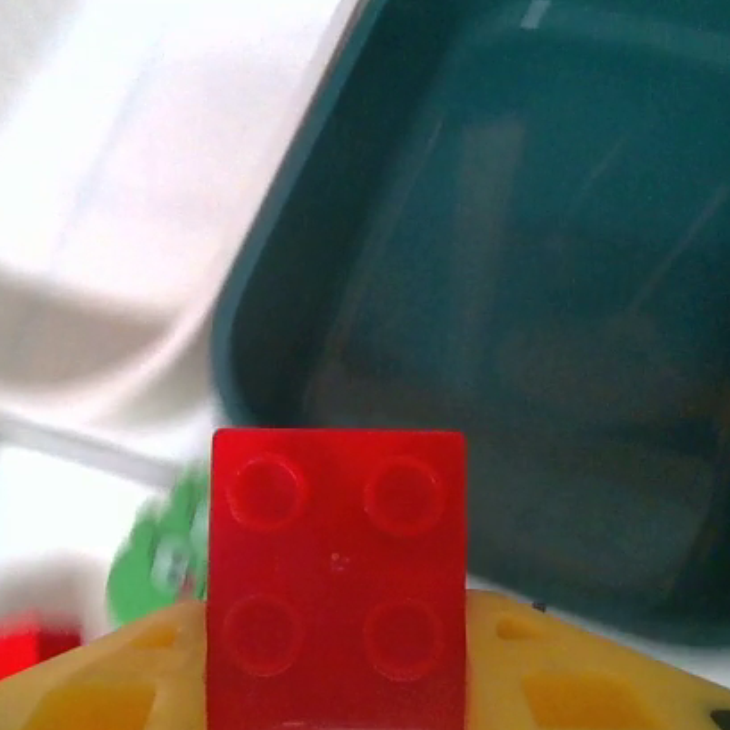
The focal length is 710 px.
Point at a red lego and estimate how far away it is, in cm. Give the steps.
Location: (336, 593)
Opposite edges: (207, 605), (464, 605)
Apparent size = 464 − 207 = 257 px
Physical size ≈ 2.7 cm
Distance = focal length × physical size / apparent size = 710 × 2.7 / 257 = 7.5 cm
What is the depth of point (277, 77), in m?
0.291
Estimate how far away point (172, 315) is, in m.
0.258
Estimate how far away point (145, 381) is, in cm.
18.2
